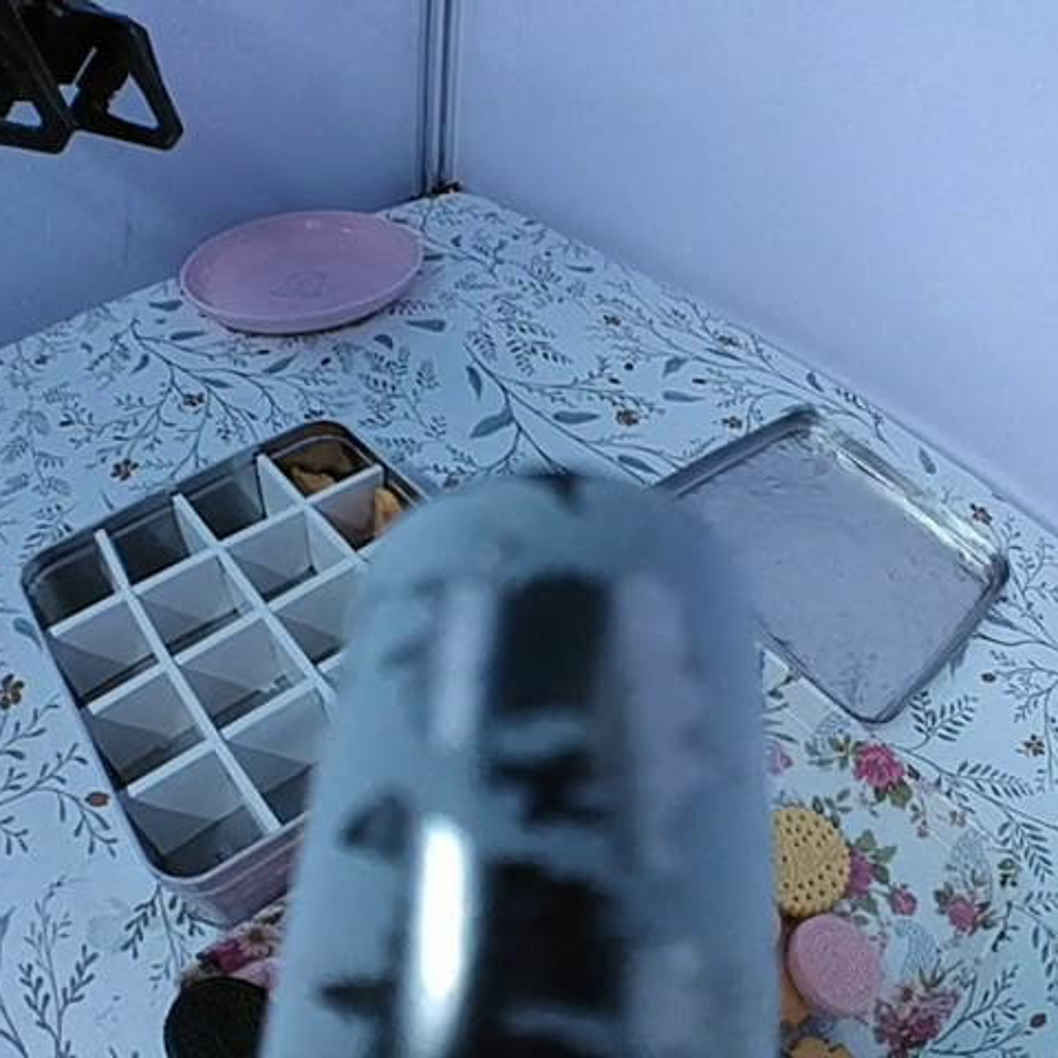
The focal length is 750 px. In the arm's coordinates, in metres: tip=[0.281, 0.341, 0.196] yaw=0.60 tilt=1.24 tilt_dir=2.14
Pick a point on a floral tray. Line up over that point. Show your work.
Floral tray: at (929, 880)
Going straight down, the gripper lands at: (490, 1045)
Gap right in the picture ≈ 0.191 m
Gap up in the picture ≈ 0.050 m
Picture right, in the arm's axes = (cos(yaw), sin(yaw)) = (cos(0.60), sin(0.60)) = (0.825, 0.565)
Picture up, in the arm's axes = (-sin(yaw), cos(yaw)) = (-0.565, 0.825)
Move = gap right × picture right + gap up × picture up = 0.191 × (0.825, 0.565) + 0.050 × (-0.565, 0.825) = (0.129, 0.149) m
New position = tip + move = (0.281, 0.341) + (0.129, 0.149) = (0.410, 0.490) m
Distance to move = √(0.129² + 0.149²) = 0.197 m
Lined up before moving (within 0.02 m)? 0.197 ≥ 0.02, so no
